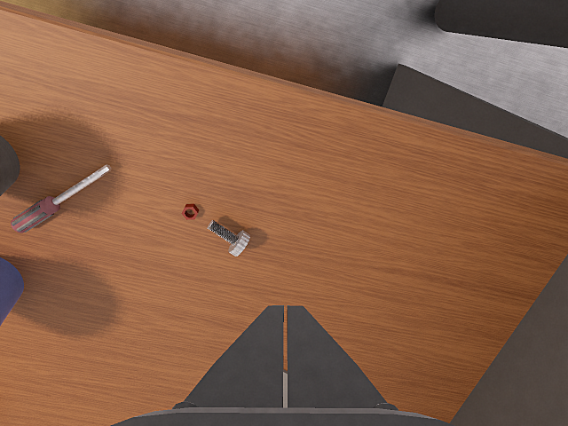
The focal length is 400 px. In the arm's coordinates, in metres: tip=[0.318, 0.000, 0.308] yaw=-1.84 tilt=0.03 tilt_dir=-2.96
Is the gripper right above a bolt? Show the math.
Bolt: at (231, 237)
Spot straight below the gripper: (282, 125)
Gap right in the image ≈ -0.047 m
Gap up in the image ≈ -0.097 m
Image right, in the arm's axes = (cos(yaw), sin(yaw)) = (cos(-1.84), sin(-1.84)) = (-0.266, -0.964)
Image up, in the arm's axes = (-sin(yaw), cos(yaw)) = (0.964, -0.266)
Move = gap right × image right + gap up × image up = -0.047 × (-0.266, -0.964) + (-0.097) × (0.964, -0.266) = (-0.081, 0.071) m
Goal = tip + move = (0.318, 0.000) + (-0.081, 0.071) = (0.237, 0.071) m
Length of the move = √((-0.081)² + 0.071²) = 0.108 m
Lined up (within 0.02 m)? 0.108 ≥ 0.02, so no
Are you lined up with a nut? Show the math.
Nut: at (190, 216)
Spot straight below the gripper: (282, 125)
Gap right in the image ≈ -0.083 m
Gap up in the image ≈ -0.081 m
Image right, in the arm's axes = (cos(yaw), sin(yaw)) = (cos(-1.84), sin(-1.84)) = (-0.266, -0.964)
Image up, in the arm's axes = (-sin(yaw), cos(yaw)) = (0.964, -0.266)
Move = gap right × image right + gap up × image up = -0.083 × (-0.266, -0.964) + (-0.081) × (0.964, -0.266) = (-0.056, 0.102) m
Goal = tip + move = (0.318, 0.000) + (-0.056, 0.102) = (0.262, 0.102) m
Length of the move = √((-0.056)² + 0.102²) = 0.116 m
Lined up (within 0.02 m)? 0.116 ≥ 0.02, so no
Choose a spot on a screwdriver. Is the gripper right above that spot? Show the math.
Screwdriver: at (51, 204)
Spot straight below the gripper: (282, 125)
Gap right in the image ≈ -0.200 m
Gap up in the image ≈ -0.065 m
Image right, in the arm's axes = (cos(yaw), sin(yaw)) = (cos(-1.84), sin(-1.84)) = (-0.266, -0.964)
Image up, in the arm's axes = (-sin(yaw), cos(yaw)) = (0.964, -0.266)
Move = gap right × image right + gap up × image up = -0.200 × (-0.266, -0.964) + (-0.065) × (0.964, -0.266) = (-0.009, 0.210) m
Goal = tip + move = (0.318, 0.000) + (-0.009, 0.210) = (0.309, 0.210) m
Length of the move = √((-0.009)² + 0.210²) = 0.210 m
Lined up (within 0.02 m)? 0.210 ≥ 0.02, so no
